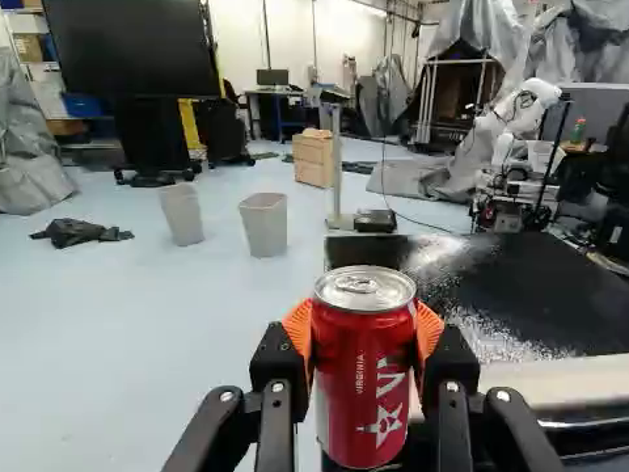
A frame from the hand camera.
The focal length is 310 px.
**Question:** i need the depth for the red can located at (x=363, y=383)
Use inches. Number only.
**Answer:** 6.3

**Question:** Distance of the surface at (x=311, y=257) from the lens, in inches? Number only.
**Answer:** 87.8

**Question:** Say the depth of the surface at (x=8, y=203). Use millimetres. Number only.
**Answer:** 3417

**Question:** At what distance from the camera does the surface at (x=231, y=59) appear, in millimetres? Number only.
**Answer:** 6647

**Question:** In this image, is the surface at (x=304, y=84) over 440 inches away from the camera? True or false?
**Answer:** false

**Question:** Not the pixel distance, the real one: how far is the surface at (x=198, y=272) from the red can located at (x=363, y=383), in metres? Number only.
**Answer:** 2.121

